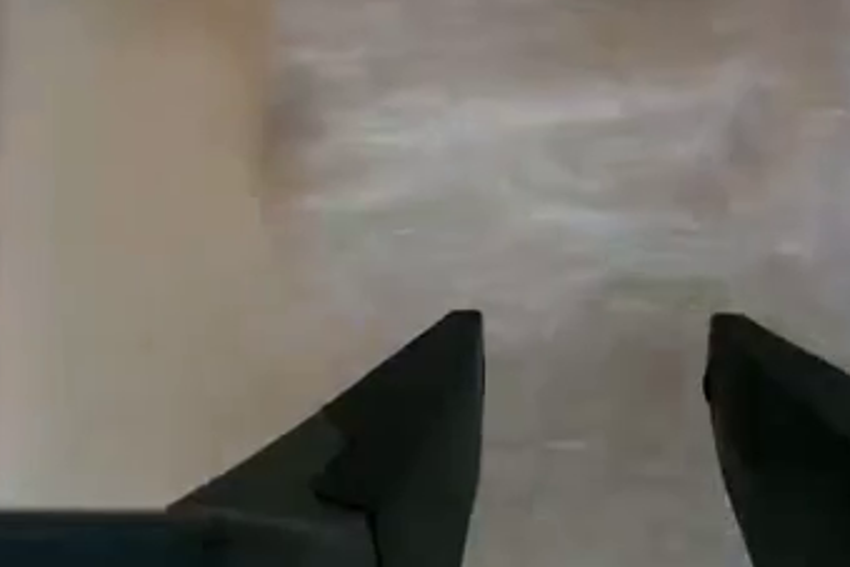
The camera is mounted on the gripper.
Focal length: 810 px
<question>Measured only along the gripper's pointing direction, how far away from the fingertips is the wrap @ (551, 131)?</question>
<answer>2.5cm</answer>
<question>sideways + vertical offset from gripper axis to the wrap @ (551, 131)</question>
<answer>left 0.7cm and up 2.5cm</answer>
